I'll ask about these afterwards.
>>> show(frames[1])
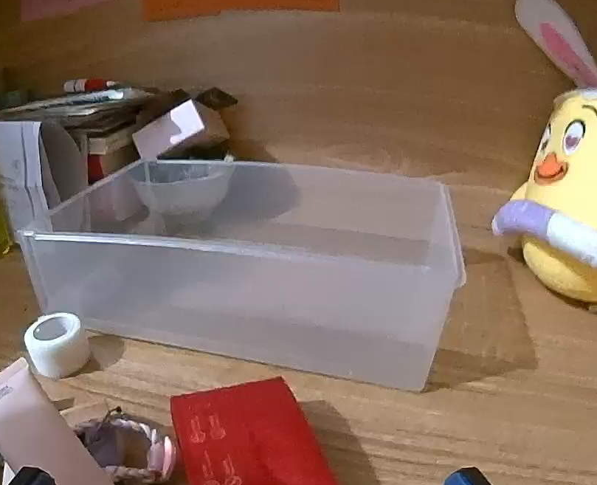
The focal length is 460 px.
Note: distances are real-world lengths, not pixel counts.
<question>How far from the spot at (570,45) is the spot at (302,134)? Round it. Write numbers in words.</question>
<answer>eleven inches</answer>
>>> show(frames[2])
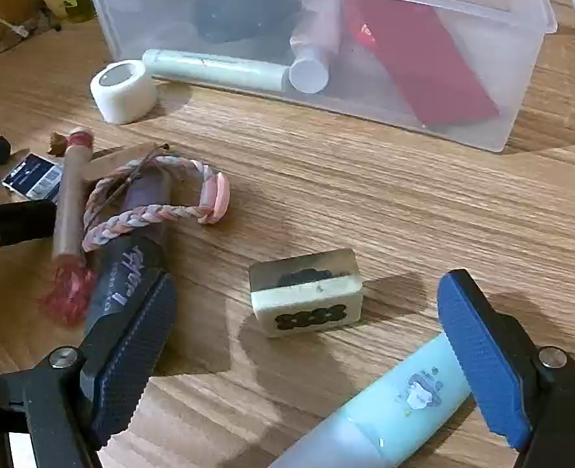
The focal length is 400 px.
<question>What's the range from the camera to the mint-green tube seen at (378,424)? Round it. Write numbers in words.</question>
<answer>four inches</answer>
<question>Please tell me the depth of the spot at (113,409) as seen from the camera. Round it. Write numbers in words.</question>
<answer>three inches</answer>
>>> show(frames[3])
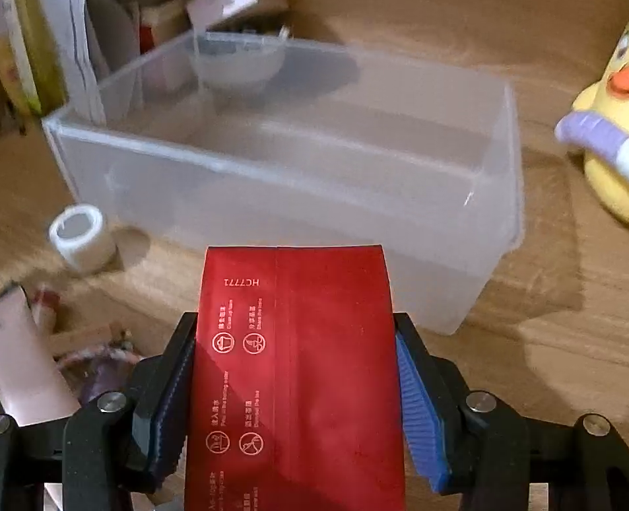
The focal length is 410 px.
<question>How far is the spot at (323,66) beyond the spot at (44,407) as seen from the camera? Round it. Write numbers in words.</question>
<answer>six inches</answer>
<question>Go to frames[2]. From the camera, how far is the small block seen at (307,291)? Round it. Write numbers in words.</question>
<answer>five inches</answer>
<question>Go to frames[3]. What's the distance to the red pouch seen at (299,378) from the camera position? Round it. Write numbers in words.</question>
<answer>four inches</answer>
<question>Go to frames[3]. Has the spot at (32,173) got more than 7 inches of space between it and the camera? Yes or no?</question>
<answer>yes</answer>
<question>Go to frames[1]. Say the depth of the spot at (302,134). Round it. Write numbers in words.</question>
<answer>eighteen inches</answer>
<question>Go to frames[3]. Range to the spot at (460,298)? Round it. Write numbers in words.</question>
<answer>seven inches</answer>
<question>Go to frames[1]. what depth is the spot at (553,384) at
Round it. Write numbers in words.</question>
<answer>ten inches</answer>
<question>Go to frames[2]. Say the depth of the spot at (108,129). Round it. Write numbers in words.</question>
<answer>nine inches</answer>
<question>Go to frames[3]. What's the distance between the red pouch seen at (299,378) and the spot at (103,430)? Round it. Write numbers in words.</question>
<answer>two inches</answer>
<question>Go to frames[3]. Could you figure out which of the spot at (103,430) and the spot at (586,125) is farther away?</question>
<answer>the spot at (586,125)</answer>
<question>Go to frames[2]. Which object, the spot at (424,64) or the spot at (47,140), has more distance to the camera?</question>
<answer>the spot at (47,140)</answer>
